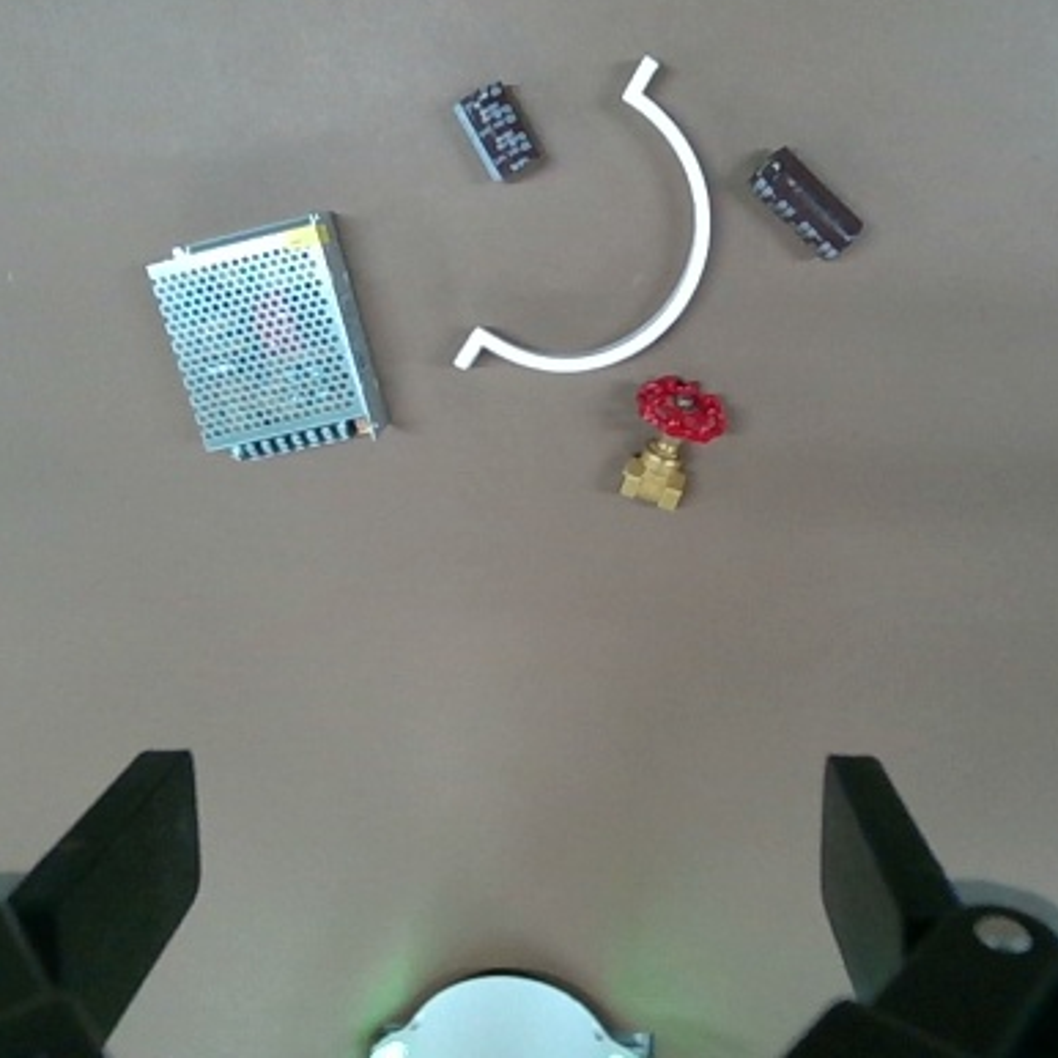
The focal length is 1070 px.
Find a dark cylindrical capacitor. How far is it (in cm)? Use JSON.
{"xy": [807, 198], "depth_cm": 57.1}
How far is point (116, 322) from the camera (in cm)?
63.0
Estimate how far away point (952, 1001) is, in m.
0.094
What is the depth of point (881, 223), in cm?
59.4
